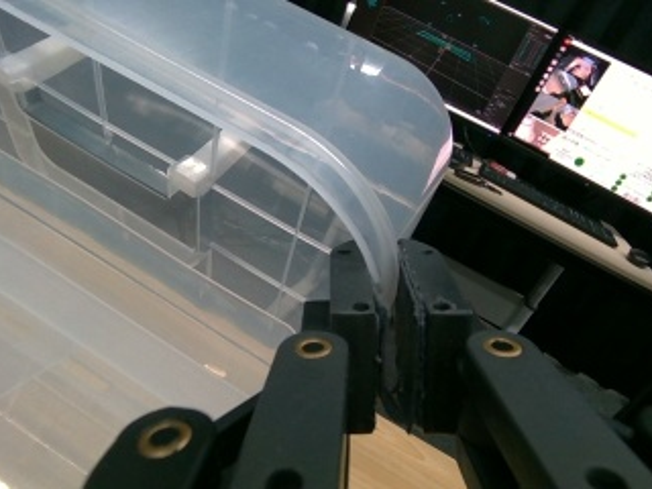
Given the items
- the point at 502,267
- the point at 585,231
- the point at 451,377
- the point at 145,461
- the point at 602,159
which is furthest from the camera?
the point at 502,267

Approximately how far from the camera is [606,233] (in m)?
1.280

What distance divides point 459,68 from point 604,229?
672 millimetres

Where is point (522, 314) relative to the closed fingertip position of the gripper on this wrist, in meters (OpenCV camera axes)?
(0.677, 0.240, 1.410)

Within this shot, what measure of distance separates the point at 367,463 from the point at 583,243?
0.932 m

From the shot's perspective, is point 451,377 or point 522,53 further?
point 522,53

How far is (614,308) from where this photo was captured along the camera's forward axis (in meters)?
1.829

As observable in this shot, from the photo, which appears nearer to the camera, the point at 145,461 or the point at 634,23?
the point at 145,461

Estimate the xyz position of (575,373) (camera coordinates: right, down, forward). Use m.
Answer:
(1.152, 0.597, 1.983)

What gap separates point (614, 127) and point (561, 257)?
1.980 ft

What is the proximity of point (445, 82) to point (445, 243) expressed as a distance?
2.308 feet

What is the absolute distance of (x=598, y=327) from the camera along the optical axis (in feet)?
6.179

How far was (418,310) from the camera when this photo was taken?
8.0cm

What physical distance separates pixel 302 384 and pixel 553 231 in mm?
1134

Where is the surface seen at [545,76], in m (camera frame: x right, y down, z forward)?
(0.670, -0.514, 1.318)

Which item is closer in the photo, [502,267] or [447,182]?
[447,182]

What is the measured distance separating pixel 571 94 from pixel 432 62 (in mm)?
437

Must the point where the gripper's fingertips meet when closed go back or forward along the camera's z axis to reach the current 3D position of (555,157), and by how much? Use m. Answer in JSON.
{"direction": "forward", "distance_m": 1.264}

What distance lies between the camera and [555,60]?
1.297 m

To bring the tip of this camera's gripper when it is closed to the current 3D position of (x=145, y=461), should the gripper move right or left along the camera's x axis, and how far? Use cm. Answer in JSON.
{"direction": "left", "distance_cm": 3.4}

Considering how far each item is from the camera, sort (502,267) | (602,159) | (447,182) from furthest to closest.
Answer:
(502,267)
(602,159)
(447,182)

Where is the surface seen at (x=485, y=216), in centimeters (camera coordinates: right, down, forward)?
(35.5, -6.1, 96.7)

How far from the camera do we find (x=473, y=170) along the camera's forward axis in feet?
4.157

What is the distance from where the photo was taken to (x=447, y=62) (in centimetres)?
141.0

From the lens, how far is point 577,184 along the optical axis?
4.722ft

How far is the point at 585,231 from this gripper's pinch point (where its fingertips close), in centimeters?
129.1

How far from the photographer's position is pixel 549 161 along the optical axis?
1.389 metres
